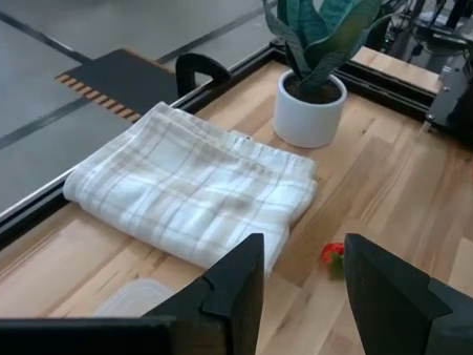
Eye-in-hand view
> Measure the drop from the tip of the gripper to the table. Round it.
23 cm
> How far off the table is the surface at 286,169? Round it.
2 cm
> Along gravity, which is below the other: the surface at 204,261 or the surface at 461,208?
the surface at 461,208
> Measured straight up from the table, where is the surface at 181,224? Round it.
3 cm
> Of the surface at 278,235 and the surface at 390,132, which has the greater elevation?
the surface at 278,235
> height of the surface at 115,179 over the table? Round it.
4 cm
